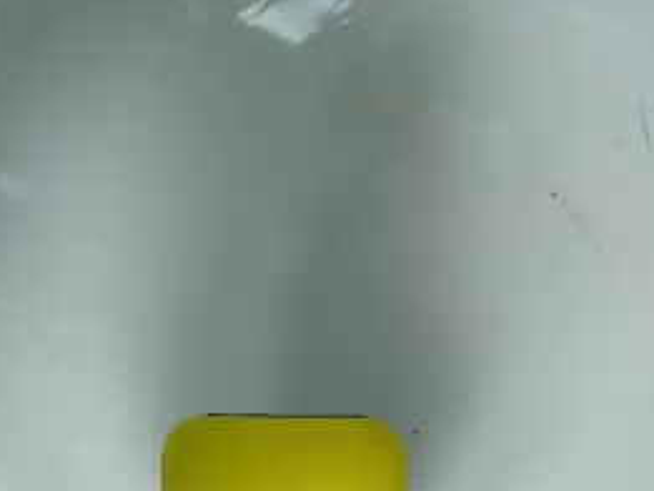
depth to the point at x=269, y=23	20.3 cm.
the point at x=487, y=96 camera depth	20.1 cm.
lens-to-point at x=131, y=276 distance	16.8 cm.
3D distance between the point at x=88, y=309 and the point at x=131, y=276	1.8 cm.
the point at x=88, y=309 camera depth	16.4 cm.
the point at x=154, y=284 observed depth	16.8 cm.
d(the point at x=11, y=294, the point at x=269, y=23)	14.3 cm.
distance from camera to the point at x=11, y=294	16.4 cm.
